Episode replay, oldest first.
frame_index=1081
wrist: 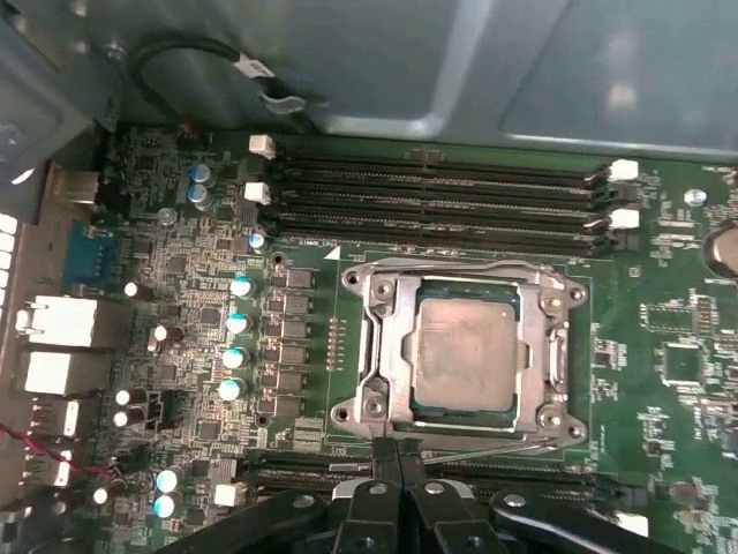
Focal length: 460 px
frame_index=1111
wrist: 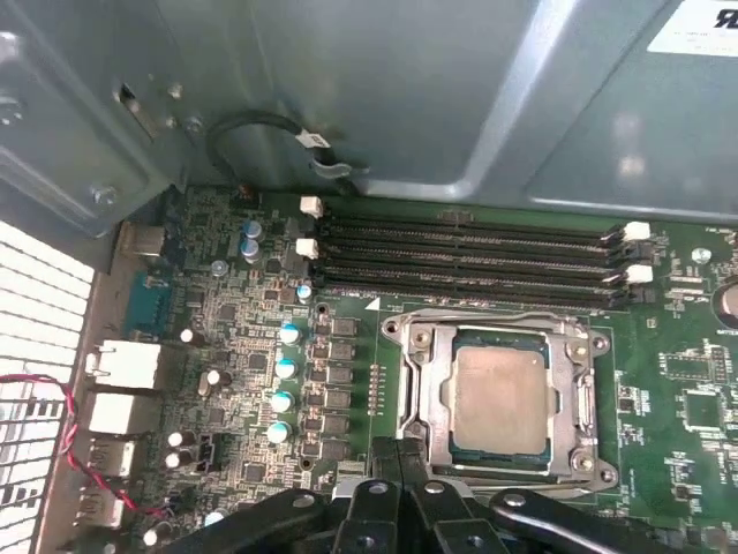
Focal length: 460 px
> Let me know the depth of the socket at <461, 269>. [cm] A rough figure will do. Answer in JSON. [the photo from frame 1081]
{"estimate_cm": 19}
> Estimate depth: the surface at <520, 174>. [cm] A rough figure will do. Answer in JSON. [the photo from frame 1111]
{"estimate_cm": 20}
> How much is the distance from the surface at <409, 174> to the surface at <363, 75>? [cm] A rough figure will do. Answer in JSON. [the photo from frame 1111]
{"estimate_cm": 7}
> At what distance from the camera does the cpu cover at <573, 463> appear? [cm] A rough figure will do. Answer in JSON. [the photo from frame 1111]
{"estimate_cm": 19}
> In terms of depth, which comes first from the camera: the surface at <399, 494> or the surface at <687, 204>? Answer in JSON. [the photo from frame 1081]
{"estimate": "surface at <399, 494>"}
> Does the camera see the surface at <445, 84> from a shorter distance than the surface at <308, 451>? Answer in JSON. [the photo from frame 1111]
{"estimate": true}
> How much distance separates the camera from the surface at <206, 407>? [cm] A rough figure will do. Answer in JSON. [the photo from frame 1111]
{"estimate_cm": 20}
